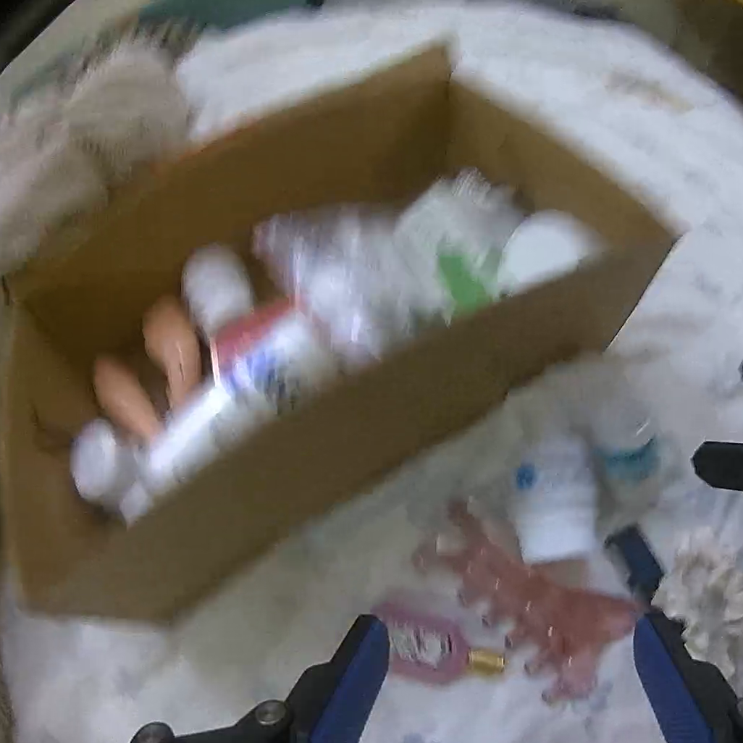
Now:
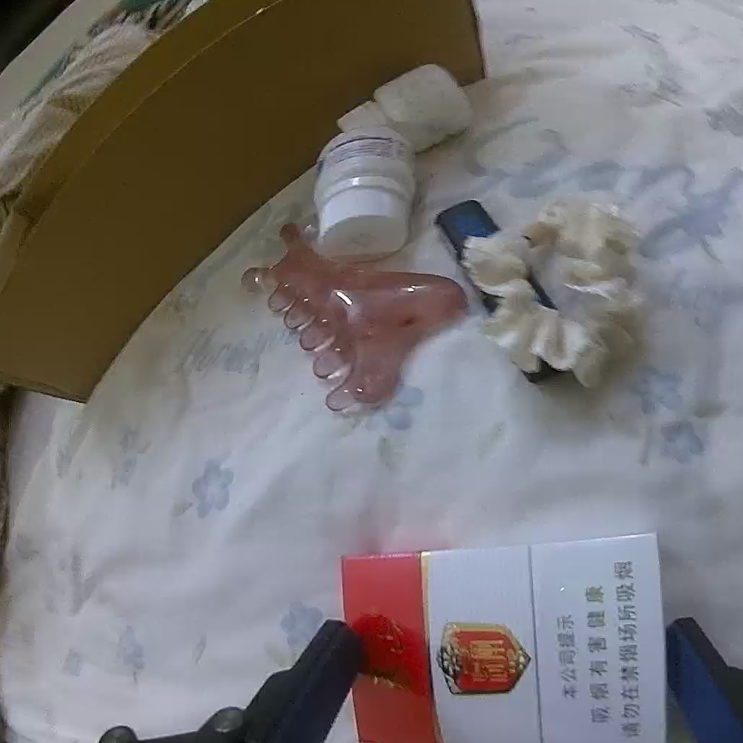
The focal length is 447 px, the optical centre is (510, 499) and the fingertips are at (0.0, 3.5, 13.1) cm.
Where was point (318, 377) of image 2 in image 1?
[529, 675]
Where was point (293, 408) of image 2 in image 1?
[502, 696]
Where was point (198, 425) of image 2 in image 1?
[392, 700]
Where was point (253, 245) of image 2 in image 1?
[408, 508]
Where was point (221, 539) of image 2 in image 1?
out of view
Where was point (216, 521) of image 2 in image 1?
out of view
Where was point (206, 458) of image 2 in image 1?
[405, 731]
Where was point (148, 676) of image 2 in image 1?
out of view
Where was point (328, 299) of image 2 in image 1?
[531, 607]
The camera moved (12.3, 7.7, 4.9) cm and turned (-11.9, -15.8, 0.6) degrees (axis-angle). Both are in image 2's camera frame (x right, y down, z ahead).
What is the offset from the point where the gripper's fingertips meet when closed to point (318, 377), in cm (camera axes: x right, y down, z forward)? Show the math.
In image 1: (529, 675)
Lens distortion: significant, but it mostly cancels in the depth
Corrected for the turn = (529, 675) rotated by (11.9, 15.8, -0.6) degrees = (654, 579)
Parallax in x = 654 - 318 = 336 px
Pixels from centre = 654 - 510 = 144 px
Depth = (focal length · move right - pixels from centre · move ahead) / parallax = (447 · 12.3 - 144 · 4.9) / 336 = (5498.1 - 705.6) / 336 = 4792.5 / 336 = 14.3 cm
Right of the camera ≈ -6.8 cm
Down from the camera ≈ -4.3 cm
Offset = (right, down, depth) - fingertips = (-6.8, -4.3, 14.3) - (0.0, 3.5, 13.1) = (-6.8, -7.8, 1.2) cm
Between the fingers? no
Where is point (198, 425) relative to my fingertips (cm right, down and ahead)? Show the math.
In image 1: (392, 700)
Lens distortion: too large to triangulate
Depth ≈ 14.3 cm
Right of the camera ≈ -12.3 cm
Down from the camera ≈ -2.9 cm
Offset = (right, down, depth) - fingertips = (-12.3, -2.9, 14.3) - (0.0, 3.5, 13.1) = (-12.3, -6.4, 1.2) cm
Between the fingers? no
